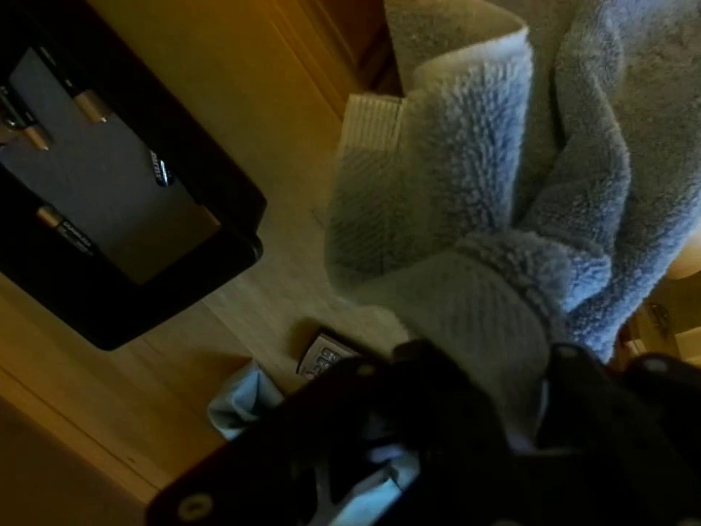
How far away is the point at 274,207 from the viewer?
1.123 ft

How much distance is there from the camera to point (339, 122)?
295 mm

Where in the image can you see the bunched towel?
[677, 96]

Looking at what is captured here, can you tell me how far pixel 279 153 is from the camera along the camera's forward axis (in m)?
0.318

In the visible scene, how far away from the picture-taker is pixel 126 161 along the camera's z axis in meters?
0.339

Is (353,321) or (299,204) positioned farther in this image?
(353,321)

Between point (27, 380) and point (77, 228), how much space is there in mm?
251

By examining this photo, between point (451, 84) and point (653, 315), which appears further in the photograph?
point (653, 315)

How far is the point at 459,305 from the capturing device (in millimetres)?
129

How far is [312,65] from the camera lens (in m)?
0.281

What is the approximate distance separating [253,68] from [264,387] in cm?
26.1

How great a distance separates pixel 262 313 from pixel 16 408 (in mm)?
343

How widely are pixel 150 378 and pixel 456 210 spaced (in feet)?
1.403

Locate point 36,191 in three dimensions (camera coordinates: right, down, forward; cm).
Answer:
(-21.1, -4.8, 37.4)

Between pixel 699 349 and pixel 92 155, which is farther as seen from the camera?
pixel 699 349

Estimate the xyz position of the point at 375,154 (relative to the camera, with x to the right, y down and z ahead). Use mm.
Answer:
(8, -32, 160)

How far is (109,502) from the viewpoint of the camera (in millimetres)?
611

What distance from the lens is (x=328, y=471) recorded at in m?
0.104
